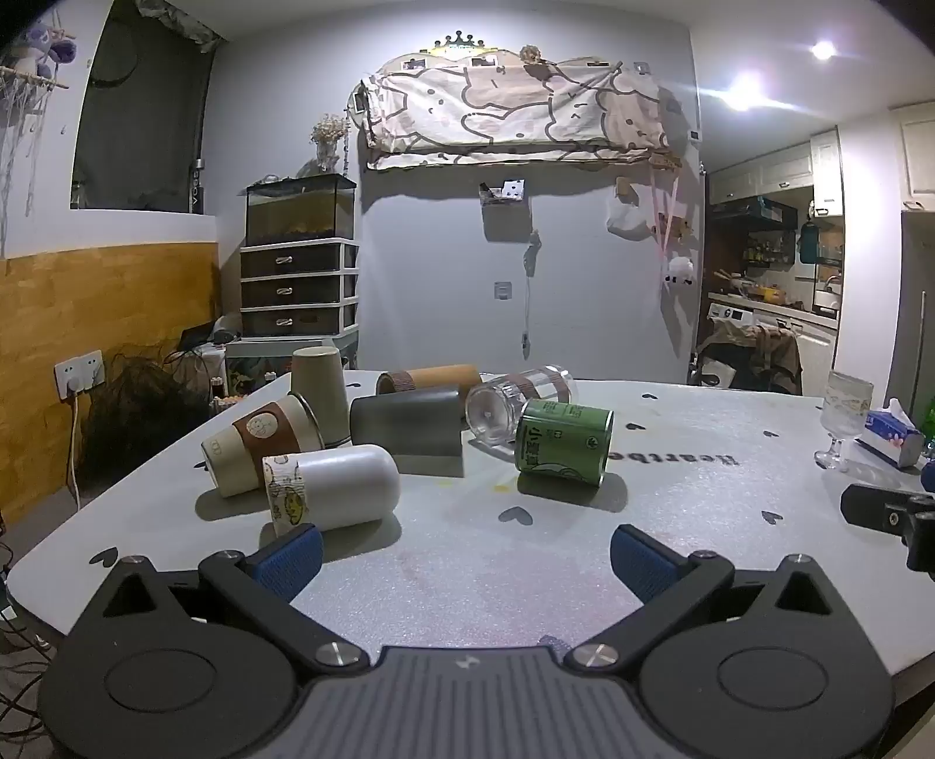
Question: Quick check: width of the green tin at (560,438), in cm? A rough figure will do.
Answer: roughly 8cm

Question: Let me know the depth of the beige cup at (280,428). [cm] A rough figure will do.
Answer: roughly 36cm

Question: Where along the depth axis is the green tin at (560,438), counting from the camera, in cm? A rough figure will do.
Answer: roughly 38cm

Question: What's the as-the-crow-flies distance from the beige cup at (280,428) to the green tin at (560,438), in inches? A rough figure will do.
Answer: roughly 10in

